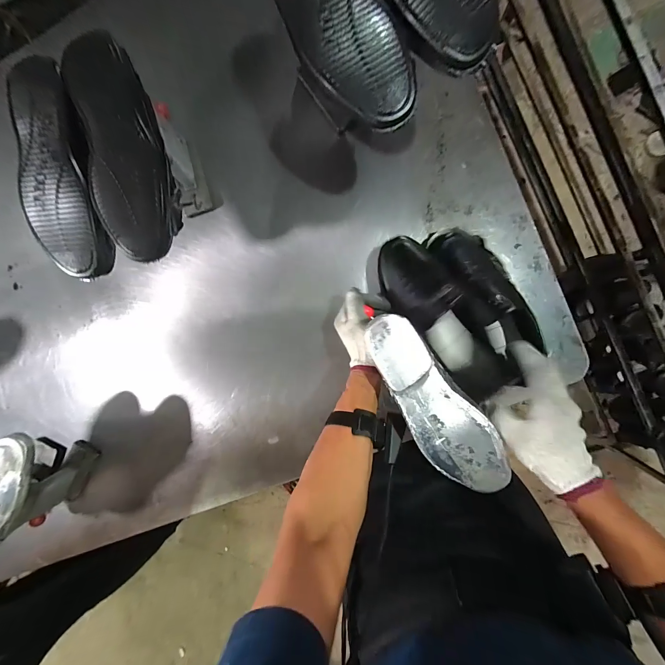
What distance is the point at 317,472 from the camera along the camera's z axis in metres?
0.368

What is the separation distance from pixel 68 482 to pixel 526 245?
1.009 m

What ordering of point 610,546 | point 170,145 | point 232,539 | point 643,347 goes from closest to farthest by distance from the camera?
point 610,546 → point 170,145 → point 643,347 → point 232,539

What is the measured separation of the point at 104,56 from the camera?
0.365 m

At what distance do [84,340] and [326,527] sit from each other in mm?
627

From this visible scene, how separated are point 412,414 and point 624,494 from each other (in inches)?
58.91

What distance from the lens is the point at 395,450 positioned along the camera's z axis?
0.419 m

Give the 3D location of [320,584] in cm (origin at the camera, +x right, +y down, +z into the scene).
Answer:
(-1.1, 23.0, 27.4)

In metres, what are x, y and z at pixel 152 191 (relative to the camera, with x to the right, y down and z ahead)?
(-0.230, -0.180, 0.382)

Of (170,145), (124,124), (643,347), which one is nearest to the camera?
(124,124)

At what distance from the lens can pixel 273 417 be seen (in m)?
0.593

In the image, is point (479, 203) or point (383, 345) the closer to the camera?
point (383, 345)

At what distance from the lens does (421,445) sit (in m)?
0.377

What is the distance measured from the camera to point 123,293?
612mm

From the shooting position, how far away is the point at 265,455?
60.3 cm

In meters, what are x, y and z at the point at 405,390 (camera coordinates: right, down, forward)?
(0.092, 0.074, 0.380)

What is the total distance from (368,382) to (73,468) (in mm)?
671

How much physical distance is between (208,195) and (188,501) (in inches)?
24.35

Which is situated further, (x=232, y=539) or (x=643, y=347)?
(x=232, y=539)

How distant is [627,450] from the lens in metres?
1.075

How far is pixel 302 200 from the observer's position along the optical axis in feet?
1.802

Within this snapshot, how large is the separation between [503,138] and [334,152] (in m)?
0.928

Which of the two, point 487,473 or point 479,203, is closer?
point 487,473
